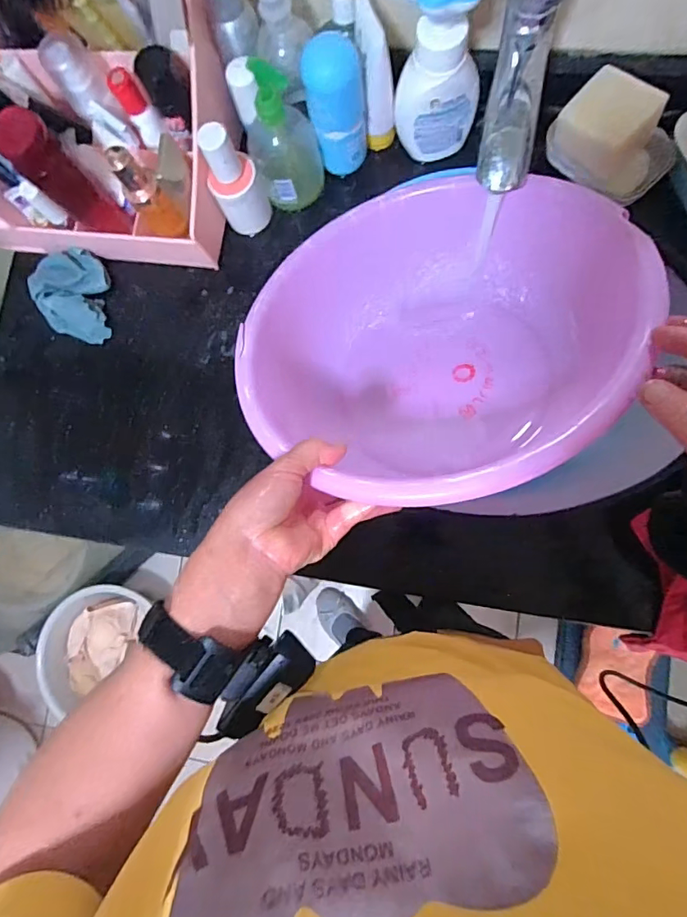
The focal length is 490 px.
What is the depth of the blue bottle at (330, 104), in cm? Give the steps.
Endpoints: (324, 31), (349, 175)
True span ~ 14.6 cm
Apparent span = sqrt((349 - 324)**2 + (175 - 31)**2) = 146 px
Depth = focal length * true span / apparent span = 490 * 14.6 / 146 = 49.0 cm
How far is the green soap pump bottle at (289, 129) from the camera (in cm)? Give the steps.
Endpoints: (248, 58), (311, 204)
True span ~ 16.1 cm
Apparent span = sqrt((311 - 248)**2 + (204 - 58)**2) = 159 px
Depth = focal length * true span / apparent span = 490 * 16.1 / 159 = 49.6 cm
